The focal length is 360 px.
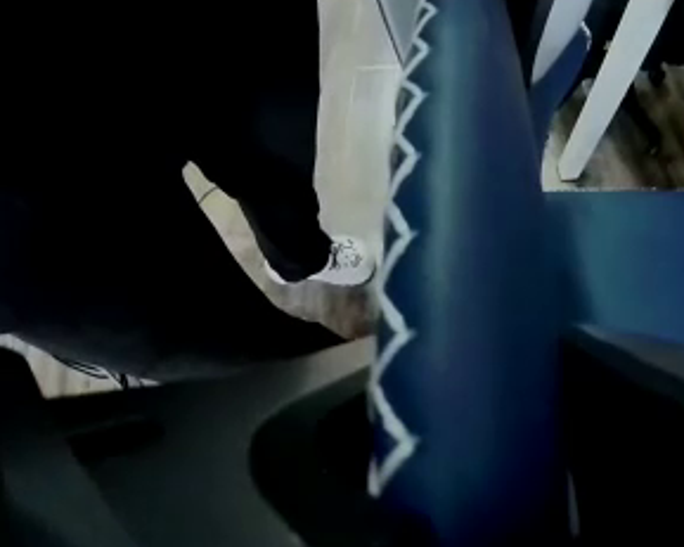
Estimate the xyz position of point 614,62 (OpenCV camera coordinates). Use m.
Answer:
(0.455, -0.353, 0.415)

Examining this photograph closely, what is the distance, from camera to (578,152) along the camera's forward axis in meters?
0.68

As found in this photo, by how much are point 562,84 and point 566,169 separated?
82.2 cm

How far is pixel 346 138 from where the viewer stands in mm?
1032

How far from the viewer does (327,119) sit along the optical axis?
3.519ft

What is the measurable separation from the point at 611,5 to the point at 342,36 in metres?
1.01

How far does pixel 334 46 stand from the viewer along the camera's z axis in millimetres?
1174

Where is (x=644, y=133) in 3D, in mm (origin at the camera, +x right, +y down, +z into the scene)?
(830, -351, 695)

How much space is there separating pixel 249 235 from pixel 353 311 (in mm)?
348

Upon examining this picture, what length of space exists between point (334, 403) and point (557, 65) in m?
0.14

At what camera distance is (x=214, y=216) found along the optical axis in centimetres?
106.6

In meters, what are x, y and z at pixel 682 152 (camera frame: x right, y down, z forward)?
(1.020, -0.306, 0.707)

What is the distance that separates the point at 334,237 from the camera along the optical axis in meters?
0.92

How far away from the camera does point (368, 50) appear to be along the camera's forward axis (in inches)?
44.44

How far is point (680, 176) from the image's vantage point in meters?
0.70

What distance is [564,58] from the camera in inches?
4.11
